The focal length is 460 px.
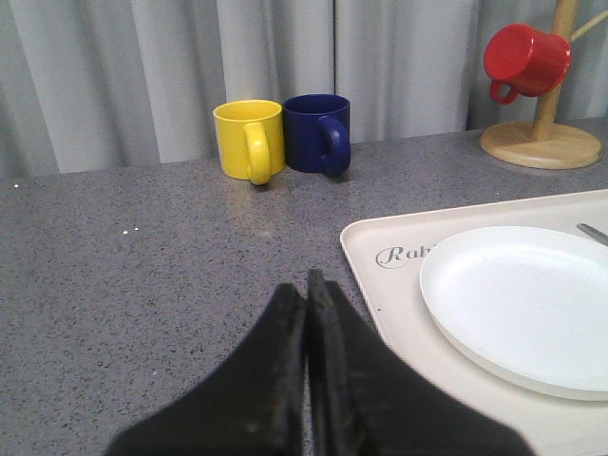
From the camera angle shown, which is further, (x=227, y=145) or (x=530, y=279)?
(x=227, y=145)

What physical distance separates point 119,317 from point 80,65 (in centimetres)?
36.8

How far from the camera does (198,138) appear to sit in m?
0.666

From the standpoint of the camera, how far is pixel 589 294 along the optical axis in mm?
372

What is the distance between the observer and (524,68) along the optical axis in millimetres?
522

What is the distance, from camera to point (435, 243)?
45.1 centimetres

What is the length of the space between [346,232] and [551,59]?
309 mm

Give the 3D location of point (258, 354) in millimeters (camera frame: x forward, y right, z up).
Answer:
(83, -8, -26)

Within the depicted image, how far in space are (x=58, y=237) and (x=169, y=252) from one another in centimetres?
13.6

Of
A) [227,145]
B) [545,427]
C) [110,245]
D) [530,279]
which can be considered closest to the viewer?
[545,427]

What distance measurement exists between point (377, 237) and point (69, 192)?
0.399 metres

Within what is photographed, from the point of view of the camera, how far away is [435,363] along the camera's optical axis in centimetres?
32.6

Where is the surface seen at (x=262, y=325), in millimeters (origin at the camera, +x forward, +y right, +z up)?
(95, -9, -24)

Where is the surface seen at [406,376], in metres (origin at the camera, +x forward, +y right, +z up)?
(0.075, 0.016, -0.027)

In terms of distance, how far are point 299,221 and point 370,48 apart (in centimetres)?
28.1

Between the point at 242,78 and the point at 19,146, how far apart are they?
1.087 ft

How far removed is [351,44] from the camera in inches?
24.36

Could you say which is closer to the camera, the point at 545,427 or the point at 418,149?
the point at 545,427

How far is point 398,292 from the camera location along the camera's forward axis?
0.393 m

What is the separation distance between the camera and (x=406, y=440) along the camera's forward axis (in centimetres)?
5.7

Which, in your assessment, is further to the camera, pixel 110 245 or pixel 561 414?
pixel 110 245

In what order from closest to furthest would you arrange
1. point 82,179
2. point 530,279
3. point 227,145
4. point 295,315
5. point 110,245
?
point 295,315
point 530,279
point 110,245
point 227,145
point 82,179

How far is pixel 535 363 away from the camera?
31.8 cm
